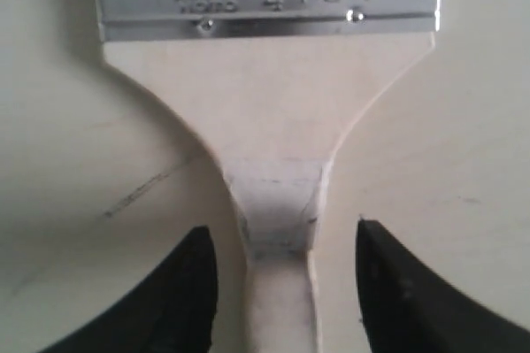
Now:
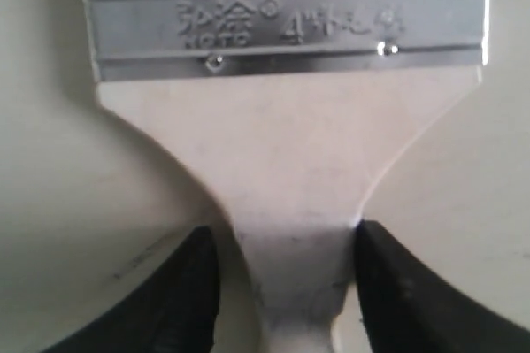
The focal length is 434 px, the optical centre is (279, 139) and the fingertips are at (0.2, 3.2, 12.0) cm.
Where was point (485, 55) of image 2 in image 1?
[437, 22]
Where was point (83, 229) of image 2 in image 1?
[80, 171]
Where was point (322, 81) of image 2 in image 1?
[299, 44]
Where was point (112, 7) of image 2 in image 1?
out of view
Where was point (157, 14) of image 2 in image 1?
out of view
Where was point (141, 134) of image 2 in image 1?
[142, 90]
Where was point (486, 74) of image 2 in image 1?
[438, 40]
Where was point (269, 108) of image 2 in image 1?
[253, 67]
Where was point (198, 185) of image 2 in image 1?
[191, 134]
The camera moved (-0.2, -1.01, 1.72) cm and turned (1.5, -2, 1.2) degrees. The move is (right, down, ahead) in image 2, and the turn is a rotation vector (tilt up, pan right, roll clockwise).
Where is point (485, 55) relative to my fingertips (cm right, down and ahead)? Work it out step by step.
Same point in image 1: (437, 22)
Lens distortion: small
With the camera's turn undone = (437, 22) rotated by (-1.5, 2, -1.2) degrees = (451, 29)
Disparity in x = 451 − 485 = -34 px
Pixels from centre = 451 − 279 = 172 px
Depth = (focal length × move right − pixels from centre × move ahead) / disparity = (434 × (-0.2) − 172 × 1.72) / (-34) = (-86.8 − 295.84) / (-34) = -382.64 / (-34) = 11.3 cm
Right of the camera = (x − centre x) × depth / focal length = (485 − 279) × 11.3 / 434 = 5.4 cm
Down from the camera = (y − centre y) × depth / focal length = (55 − 139) × 11.3 / 434 = -2.2 cm
Offset = (right, down, depth) − fingertips = (5.4, -2.2, 11.3) − (0.2, 3.2, 12.0) = (5.2, -5.4, -0.7) cm
Is that point where the fingertips would close? no
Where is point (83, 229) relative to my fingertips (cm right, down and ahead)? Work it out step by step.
Same point in image 1: (80, 171)
Lens distortion: small
With the camera's turn undone = (80, 171) rotated by (-1.5, 2, -1.2) degrees = (98, 186)
Disparity in y = 186 − 229 = -43 px
Pixels from centre = 186 − 139 = 47 px
Depth = (focal length × move down − pixels from centre × move ahead) / disparity = (434 × (-1.01) − 47 × 1.72) / (-43) = (-438.34 − 80.84) / (-43) = -519.18 / (-43) = 12.1 cm
Right of the camera = (x − centre x) × depth / focal length = (83 − 279) × 12.1 / 434 = -5.5 cm
Down from the camera = (y − centre y) × depth / focal length = (229 − 139) × 12.1 / 434 = 2.5 cm
Offset = (right, down, depth) − fingertips = (-5.5, 2.5, 12.1) − (0.2, 3.2, 12.0) = (-5.7, -0.7, 0.1) cm
Is that point where the fingertips would close? no
